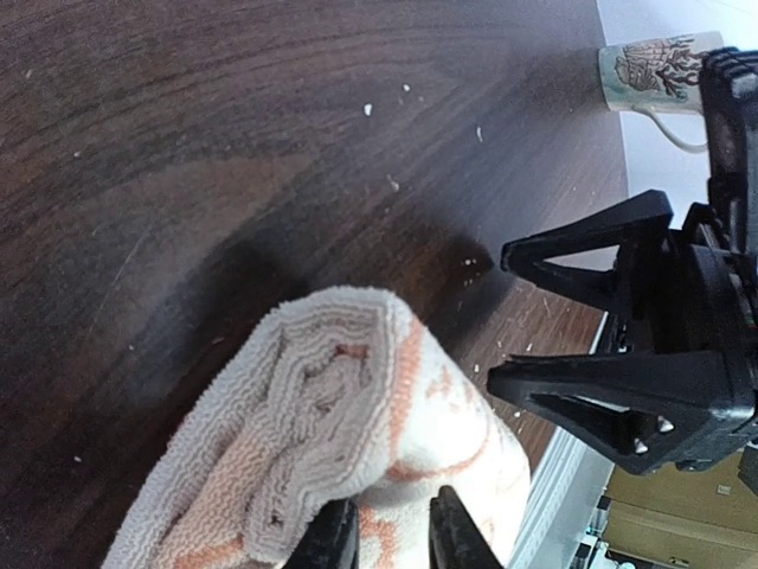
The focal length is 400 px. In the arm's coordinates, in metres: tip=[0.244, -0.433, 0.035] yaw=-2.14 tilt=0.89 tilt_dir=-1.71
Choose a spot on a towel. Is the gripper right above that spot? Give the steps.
Towel: at (340, 402)
Spot straight below the gripper: (393, 503)
Gap right in the image: about -0.016 m
Gap up in the image: about 0.032 m
Image right, in the arm's axes = (cos(yaw), sin(yaw)) = (cos(-2.14), sin(-2.14)) = (-0.539, -0.842)
Image up, in the arm's axes = (-sin(yaw), cos(yaw)) = (0.842, -0.539)
Move = gap right * image right + gap up * image up = -0.016 * (-0.539, -0.842) + 0.032 * (0.842, -0.539) = (0.036, -0.004) m
Goal = tip + move = (0.244, -0.433) + (0.036, -0.004) = (0.280, -0.437) m
Length of the move = sqrt(0.036^2 + (-0.004)^2) = 0.036 m
Lined up (within 0.02 m)? 0.036 >= 0.02, so no
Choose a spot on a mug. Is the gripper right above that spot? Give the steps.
Mug: at (651, 76)
Spot straight below the gripper: (393, 503)
Gap right in the image: about 0.341 m
Gap up in the image: about 0.250 m
Image right, in the arm's axes = (cos(yaw), sin(yaw)) = (cos(-2.14), sin(-2.14)) = (-0.539, -0.842)
Image up, in the arm's axes = (-sin(yaw), cos(yaw)) = (0.842, -0.539)
Move = gap right * image right + gap up * image up = 0.341 * (-0.539, -0.842) + 0.250 * (0.842, -0.539) = (0.027, -0.422) m
Goal = tip + move = (0.244, -0.433) + (0.027, -0.422) = (0.271, -0.855) m
Length of the move = sqrt(0.027^2 + (-0.422)^2) = 0.423 m
Lined up (within 0.02 m)? 0.423 >= 0.02, so no
